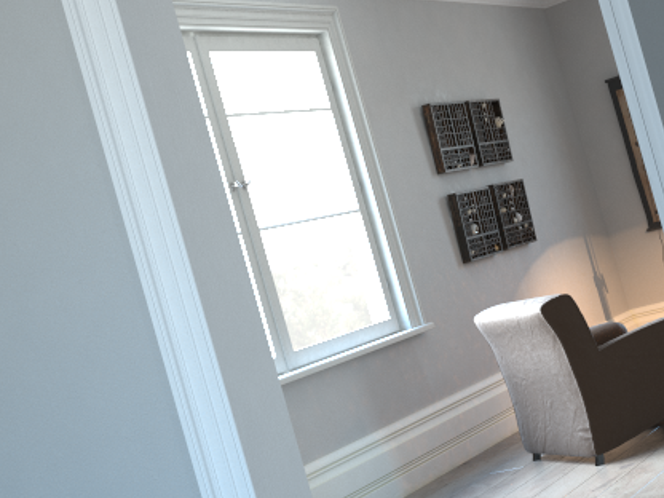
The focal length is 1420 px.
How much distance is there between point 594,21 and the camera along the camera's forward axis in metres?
10.2

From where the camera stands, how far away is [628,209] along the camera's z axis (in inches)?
405

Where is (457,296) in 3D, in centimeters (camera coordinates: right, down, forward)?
(72, 27, 812)

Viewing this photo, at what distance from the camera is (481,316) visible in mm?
6945

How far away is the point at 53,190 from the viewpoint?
3537 mm

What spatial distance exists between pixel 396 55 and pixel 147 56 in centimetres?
495

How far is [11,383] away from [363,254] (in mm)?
4093

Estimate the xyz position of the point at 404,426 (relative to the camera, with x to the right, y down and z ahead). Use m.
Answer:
(0.37, 0.91, 7.21)

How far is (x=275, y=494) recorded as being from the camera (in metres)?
3.39

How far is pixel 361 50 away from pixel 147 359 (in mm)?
4688

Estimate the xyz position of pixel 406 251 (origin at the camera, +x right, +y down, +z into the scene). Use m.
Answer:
(0.40, 0.01, 7.65)

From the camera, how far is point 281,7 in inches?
284

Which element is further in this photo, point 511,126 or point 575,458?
point 511,126

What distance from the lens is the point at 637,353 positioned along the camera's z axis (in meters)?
6.41

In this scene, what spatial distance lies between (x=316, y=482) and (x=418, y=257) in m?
1.83

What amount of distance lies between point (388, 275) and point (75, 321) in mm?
4137

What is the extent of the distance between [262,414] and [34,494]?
71 cm

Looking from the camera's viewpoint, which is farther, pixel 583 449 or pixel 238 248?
pixel 583 449

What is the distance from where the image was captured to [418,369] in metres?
7.53

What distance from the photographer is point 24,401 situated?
3.67 metres

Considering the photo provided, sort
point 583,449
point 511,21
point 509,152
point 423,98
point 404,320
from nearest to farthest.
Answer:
point 583,449
point 404,320
point 423,98
point 509,152
point 511,21

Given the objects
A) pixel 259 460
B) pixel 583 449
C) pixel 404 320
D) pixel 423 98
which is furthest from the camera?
pixel 423 98

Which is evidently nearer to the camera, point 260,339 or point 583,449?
point 260,339
